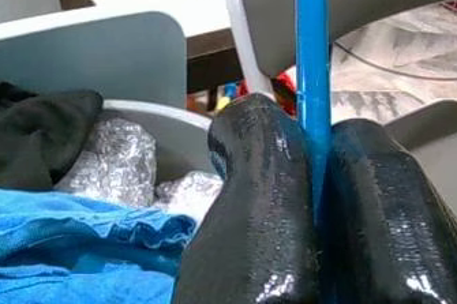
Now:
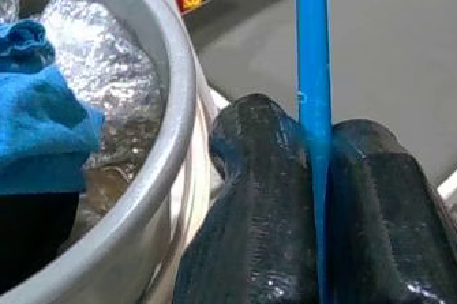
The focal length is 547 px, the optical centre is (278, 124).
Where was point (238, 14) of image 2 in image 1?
hidden
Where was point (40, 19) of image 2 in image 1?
[175, 193]
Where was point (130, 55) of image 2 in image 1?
hidden
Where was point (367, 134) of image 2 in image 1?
on the gripper
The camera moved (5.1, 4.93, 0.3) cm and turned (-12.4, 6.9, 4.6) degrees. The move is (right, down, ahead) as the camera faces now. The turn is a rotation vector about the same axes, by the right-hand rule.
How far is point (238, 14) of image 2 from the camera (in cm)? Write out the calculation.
In image 1: hidden, so can't triangulate
Depth ≈ 70.1 cm
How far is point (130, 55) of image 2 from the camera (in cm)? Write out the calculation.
In image 1: hidden, so can't triangulate
Depth ≈ 39.6 cm
